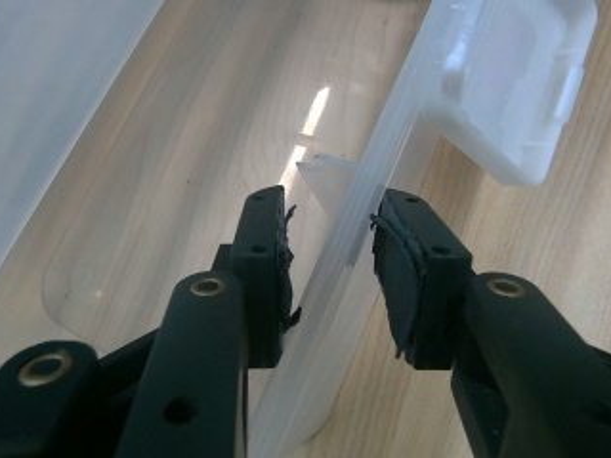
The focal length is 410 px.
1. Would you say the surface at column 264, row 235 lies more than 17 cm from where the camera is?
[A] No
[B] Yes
A
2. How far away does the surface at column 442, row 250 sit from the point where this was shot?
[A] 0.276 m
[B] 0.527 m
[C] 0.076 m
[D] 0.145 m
C
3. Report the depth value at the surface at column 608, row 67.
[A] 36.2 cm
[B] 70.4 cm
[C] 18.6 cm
C
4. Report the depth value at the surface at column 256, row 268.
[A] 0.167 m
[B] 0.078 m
B
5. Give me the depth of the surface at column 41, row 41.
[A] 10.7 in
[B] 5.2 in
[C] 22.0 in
A
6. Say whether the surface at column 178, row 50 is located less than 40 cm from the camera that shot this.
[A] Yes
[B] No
A
